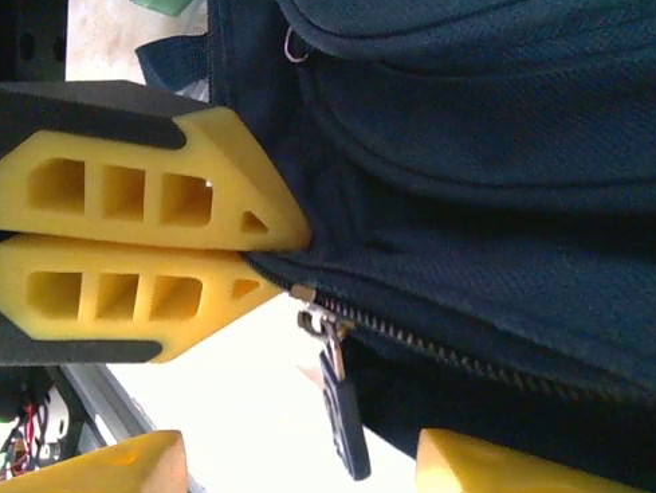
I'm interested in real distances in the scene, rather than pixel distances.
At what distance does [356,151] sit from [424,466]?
71mm

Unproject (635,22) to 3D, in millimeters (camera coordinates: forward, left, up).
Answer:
(80, -45, 33)

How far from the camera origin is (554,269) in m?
0.083

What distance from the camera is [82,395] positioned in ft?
1.135

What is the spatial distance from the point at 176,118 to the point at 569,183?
6.9cm

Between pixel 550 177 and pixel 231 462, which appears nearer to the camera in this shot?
pixel 550 177

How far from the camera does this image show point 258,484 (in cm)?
21.4

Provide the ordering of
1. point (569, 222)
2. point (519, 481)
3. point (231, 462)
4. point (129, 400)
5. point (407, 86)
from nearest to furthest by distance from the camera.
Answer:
point (519, 481) < point (569, 222) < point (407, 86) < point (231, 462) < point (129, 400)

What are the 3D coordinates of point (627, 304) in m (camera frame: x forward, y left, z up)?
(0.075, -0.042, -0.008)

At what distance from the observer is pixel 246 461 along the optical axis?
22.1 centimetres

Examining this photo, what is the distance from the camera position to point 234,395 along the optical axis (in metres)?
0.230

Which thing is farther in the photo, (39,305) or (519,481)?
(39,305)

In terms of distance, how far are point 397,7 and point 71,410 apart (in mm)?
342

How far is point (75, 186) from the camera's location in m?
0.103

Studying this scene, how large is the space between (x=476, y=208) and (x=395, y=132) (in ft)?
0.088

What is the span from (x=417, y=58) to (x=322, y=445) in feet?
0.463

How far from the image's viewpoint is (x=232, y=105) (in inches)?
6.08

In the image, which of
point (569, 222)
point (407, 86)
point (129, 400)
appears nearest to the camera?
point (569, 222)

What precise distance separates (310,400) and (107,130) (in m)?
0.136

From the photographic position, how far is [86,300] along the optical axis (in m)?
0.103

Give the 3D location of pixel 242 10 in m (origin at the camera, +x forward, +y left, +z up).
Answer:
(0.154, 0.025, 0.069)

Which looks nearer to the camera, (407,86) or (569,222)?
(569,222)

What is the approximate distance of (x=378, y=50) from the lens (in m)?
0.109
